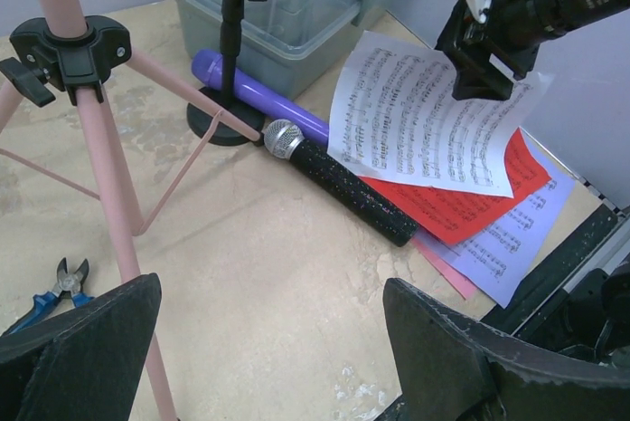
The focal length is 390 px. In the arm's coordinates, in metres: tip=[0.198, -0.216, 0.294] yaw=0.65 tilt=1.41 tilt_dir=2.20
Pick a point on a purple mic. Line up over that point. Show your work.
Purple mic: at (255, 94)
Spot straight below the gripper: (234, 396)
Offset right in the image ~ -0.006 m (measured in the arm's xy plane; from this camera angle, the point appears right of the landing spot)
Offset up in the image ~ 0.367 m
Image right, in the arm's axes = (cos(yaw), sin(yaw)) = (cos(0.65), sin(0.65)) = (0.796, 0.605)
Image up, in the arm's axes = (-sin(yaw), cos(yaw)) = (-0.605, 0.796)
Move = offset right * image right + offset up * image up = -0.006 * (0.796, 0.605) + 0.367 * (-0.605, 0.796) = (-0.227, 0.289) m
Goal = tip + move = (0.198, -0.216) + (-0.227, 0.289) = (-0.029, 0.073) m
Length of the move = sqrt((-0.227)**2 + 0.289**2) = 0.367 m
Lined up before the move (within 0.02 m)? 0.367 >= 0.02, so no
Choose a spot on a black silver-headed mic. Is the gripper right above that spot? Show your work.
Black silver-headed mic: at (286, 144)
Spot straight below the gripper: (234, 396)
Offset right in the image ~ 0.041 m
Offset up in the image ~ 0.293 m
Image right, in the arm's axes = (cos(yaw), sin(yaw)) = (cos(0.65), sin(0.65)) = (0.796, 0.605)
Image up, in the arm's axes = (-sin(yaw), cos(yaw)) = (-0.605, 0.796)
Move = offset right * image right + offset up * image up = 0.041 * (0.796, 0.605) + 0.293 * (-0.605, 0.796) = (-0.145, 0.258) m
Goal = tip + move = (0.198, -0.216) + (-0.145, 0.258) = (0.053, 0.042) m
Length of the move = sqrt((-0.145)**2 + 0.258**2) = 0.296 m
Lined up (within 0.02 m)? 0.296 >= 0.02, so no
